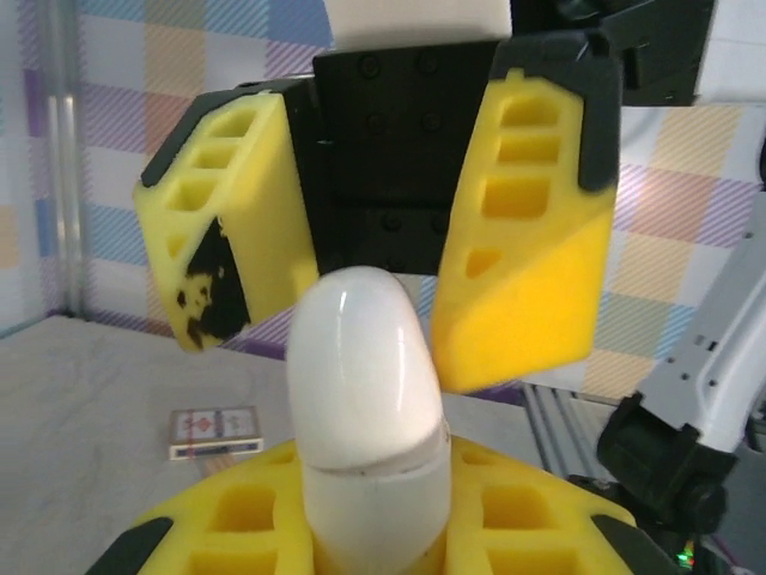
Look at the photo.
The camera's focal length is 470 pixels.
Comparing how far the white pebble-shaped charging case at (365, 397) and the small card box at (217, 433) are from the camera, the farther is the small card box.
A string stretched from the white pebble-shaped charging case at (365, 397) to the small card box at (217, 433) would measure 47 centimeters.
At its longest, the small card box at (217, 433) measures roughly 9 centimeters.
